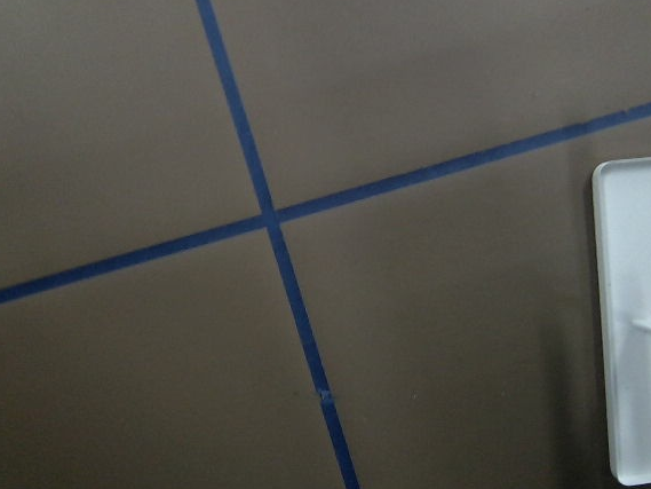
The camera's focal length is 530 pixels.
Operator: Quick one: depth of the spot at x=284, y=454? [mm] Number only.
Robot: 383
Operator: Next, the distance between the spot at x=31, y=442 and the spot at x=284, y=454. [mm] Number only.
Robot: 177
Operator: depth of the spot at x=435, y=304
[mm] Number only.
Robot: 377
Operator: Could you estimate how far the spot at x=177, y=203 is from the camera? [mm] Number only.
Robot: 365
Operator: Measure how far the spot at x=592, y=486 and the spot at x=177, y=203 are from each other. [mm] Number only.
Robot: 364
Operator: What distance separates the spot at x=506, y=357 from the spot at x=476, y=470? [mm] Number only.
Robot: 86
